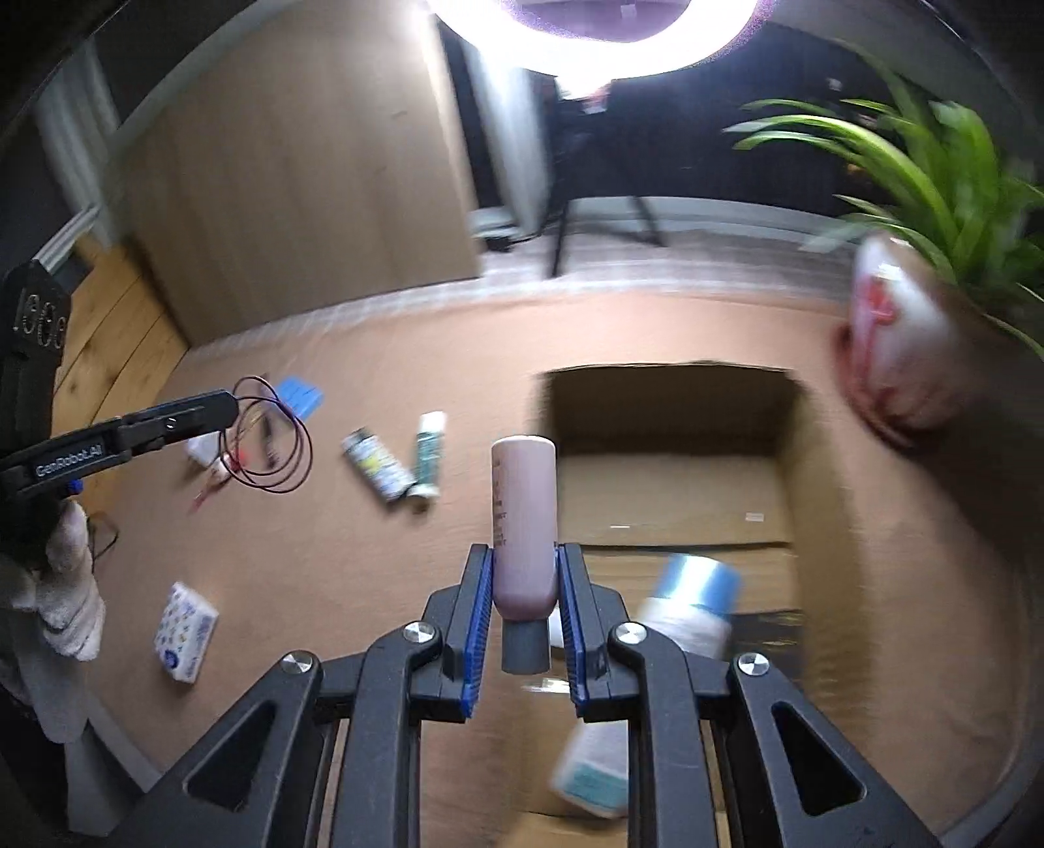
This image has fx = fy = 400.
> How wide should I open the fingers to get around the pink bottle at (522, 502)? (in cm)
Approx. 1.8 centimetres.
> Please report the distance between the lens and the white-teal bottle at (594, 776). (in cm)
Approx. 14.0 centimetres.
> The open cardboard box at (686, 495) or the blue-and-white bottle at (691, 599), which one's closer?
The blue-and-white bottle.
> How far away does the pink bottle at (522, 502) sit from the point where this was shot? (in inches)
Approx. 4.5 inches.
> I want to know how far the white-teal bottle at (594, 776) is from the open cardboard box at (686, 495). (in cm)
Approx. 17.4 centimetres.
